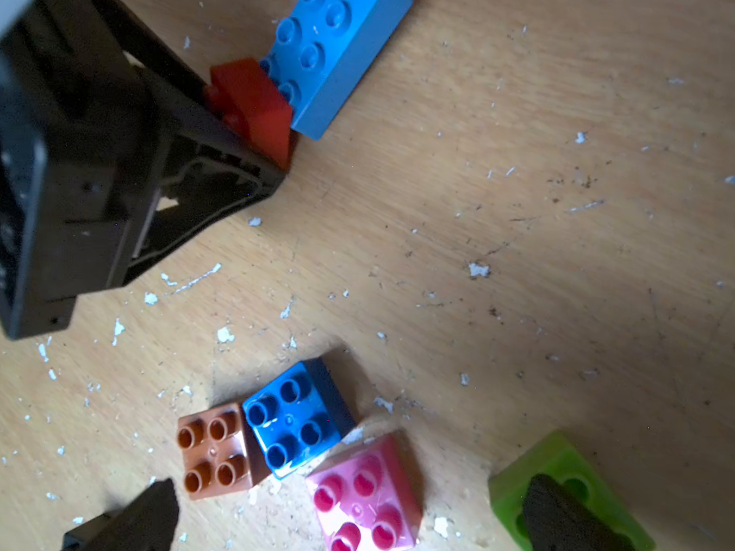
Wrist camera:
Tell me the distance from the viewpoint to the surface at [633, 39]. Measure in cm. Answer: 14.2 centimeters
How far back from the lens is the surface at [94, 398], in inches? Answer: 7.3 inches
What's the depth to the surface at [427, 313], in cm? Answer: 14.7 centimeters
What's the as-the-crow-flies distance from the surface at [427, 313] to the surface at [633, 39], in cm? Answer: 11.8 centimeters
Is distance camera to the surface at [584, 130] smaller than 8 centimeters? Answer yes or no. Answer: No
